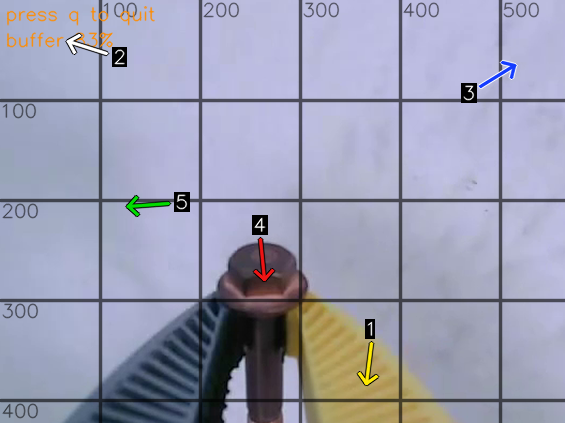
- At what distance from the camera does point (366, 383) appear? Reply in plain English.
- The distance from the camera to point (366, 383) comes out to 9.3cm.
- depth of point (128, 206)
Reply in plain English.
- The distance between the lens and point (128, 206) is 20.3cm.
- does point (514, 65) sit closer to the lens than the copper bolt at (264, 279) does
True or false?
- False.
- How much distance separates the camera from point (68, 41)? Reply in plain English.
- The z-distance from the camera to point (68, 41) is 19.0cm.
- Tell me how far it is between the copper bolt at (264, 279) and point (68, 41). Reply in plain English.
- The distance separating the copper bolt at (264, 279) and point (68, 41) is roughly 13.6cm.
